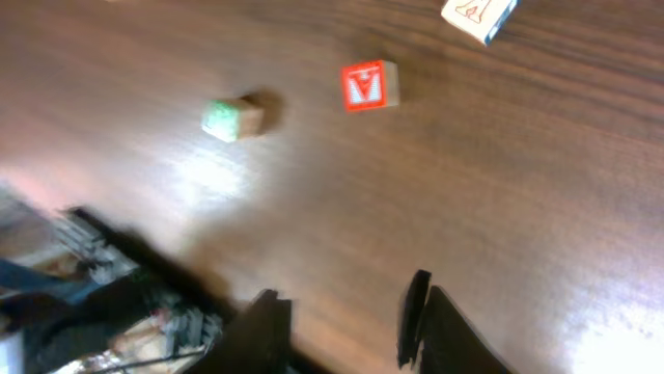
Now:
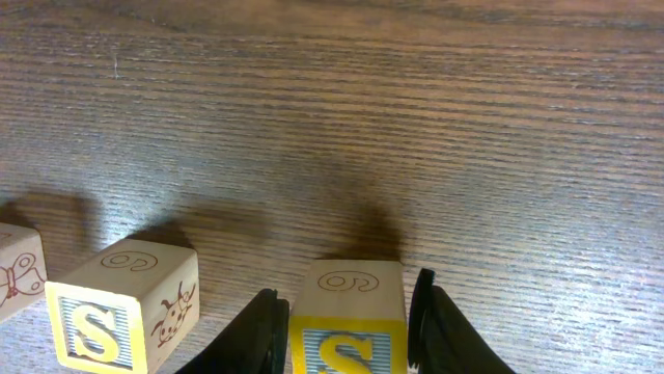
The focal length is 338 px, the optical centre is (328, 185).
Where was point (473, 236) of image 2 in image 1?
[431, 151]
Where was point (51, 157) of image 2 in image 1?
[274, 82]
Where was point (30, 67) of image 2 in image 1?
[278, 45]
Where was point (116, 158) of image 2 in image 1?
[299, 88]
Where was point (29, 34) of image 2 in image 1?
[282, 33]
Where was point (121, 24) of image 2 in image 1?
[317, 36]
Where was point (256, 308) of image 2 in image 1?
on the gripper
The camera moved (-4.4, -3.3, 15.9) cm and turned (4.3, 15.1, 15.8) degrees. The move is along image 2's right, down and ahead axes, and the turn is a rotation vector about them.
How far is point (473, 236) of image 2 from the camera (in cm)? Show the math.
Match in image 1: (431, 151)
Lens distortion: small
With the camera's turn undone = (431, 151) rotated by (-4.3, -15.1, -15.8) degrees = (331, 164)
Shift in x = 331 - 473 = -142 px
Pixels from centre = 331 - 328 = 3 px
Depth = (focal length * move right - pixels from centre * move ahead) / shift = (338 * (-4.4) - 3 * 15.9) / (-142) = (-1487.2 - 47.7) / (-142) = -1534.9 / (-142) = 10.8 cm
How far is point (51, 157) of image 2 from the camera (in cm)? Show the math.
Match in image 1: (274, 82)
Lens distortion: small
With the camera's turn undone = (274, 82) rotated by (-4.3, -15.1, -15.8) degrees = (154, 133)
Shift in x = 154 - 51 = 103 px
Pixels from centre = 154 - 328 = -174 px
Depth = (focal length * move right - pixels from centre * move ahead) / shift = (338 * (-4.4) - (-174) * 15.9) / 103 = (-1487.2 - (-2766.6)) / 103 = 1279.4 / 103 = 12.4 cm
